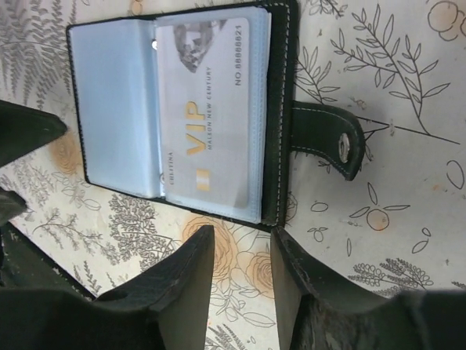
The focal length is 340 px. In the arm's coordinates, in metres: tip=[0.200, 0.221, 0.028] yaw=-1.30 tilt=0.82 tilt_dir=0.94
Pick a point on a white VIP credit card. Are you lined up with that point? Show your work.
White VIP credit card: pixel (209, 141)
Where the gripper would land if it went straight down: (263, 221)
Error right in the picture ≈ -0.029 m
Error up in the picture ≈ 0.036 m
Picture right, in the arm's axes = (cos(yaw), sin(yaw)) = (cos(-1.30), sin(-1.30)) = (0.267, -0.964)
Picture up, in the arm's axes = (-sin(yaw), cos(yaw)) = (0.964, 0.267)
Move = error right × picture right + error up × picture up = -0.029 × (0.267, -0.964) + 0.036 × (0.964, 0.267) = (0.027, 0.038) m
Goal = tip + move = (0.200, 0.221) + (0.027, 0.038) = (0.227, 0.259) m
Distance to move = √(0.027² + 0.038²) = 0.047 m
Lined up (within 0.02 m)? 0.047 ≥ 0.02, so no
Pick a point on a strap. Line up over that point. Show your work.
Strap: pixel (326, 131)
Where the gripper would land if it went straight down: (263, 221)
Error right in the picture ≈ 0.028 m
Error up in the picture ≈ 0.043 m
Picture right, in the arm's axes = (cos(yaw), sin(yaw)) = (cos(-1.30), sin(-1.30)) = (0.267, -0.964)
Picture up, in the arm's axes = (-sin(yaw), cos(yaw)) = (0.964, 0.267)
Move = error right × picture right + error up × picture up = 0.028 × (0.267, -0.964) + 0.043 × (0.964, 0.267) = (0.049, -0.016) m
Goal = tip + move = (0.200, 0.221) + (0.049, -0.016) = (0.249, 0.205) m
Distance to move = √(0.049² + (-0.016)²) = 0.052 m
Lined up to begin with (within 0.02 m)? 0.052 ≥ 0.02, so no
